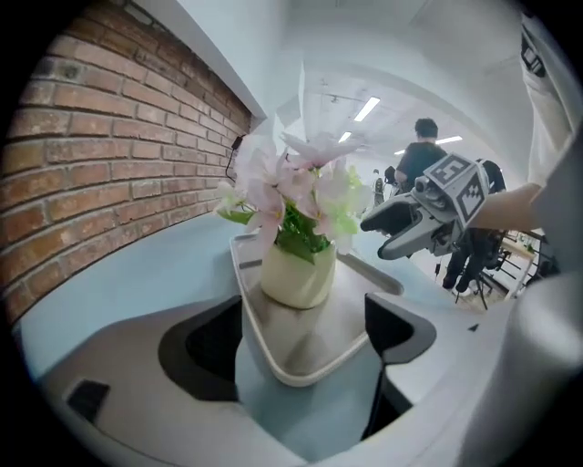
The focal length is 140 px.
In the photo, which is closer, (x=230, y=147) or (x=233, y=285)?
(x=233, y=285)

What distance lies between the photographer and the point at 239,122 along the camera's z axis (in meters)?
0.71

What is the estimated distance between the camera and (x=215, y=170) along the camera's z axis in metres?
0.61

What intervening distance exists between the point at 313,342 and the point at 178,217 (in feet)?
1.94

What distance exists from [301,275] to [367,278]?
151 millimetres

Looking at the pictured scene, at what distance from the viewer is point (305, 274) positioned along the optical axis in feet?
0.49

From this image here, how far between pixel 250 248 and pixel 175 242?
8.84 inches

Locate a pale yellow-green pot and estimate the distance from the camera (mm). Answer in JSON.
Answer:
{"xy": [296, 274], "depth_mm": 150}

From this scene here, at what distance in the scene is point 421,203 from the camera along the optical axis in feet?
0.54

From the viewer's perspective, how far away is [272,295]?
17.0 centimetres

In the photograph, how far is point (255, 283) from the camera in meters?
0.20

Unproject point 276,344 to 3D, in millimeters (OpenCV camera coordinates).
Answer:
(-23, 118, 118)

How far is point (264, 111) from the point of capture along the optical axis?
29.64 inches

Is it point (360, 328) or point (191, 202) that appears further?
point (191, 202)

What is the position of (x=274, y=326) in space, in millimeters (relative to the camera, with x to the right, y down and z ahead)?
(-27, 110, 138)

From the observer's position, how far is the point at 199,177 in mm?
506

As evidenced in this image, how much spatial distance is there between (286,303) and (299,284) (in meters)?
0.04

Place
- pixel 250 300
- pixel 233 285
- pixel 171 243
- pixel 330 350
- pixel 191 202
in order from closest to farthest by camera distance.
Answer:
pixel 330 350, pixel 250 300, pixel 233 285, pixel 171 243, pixel 191 202
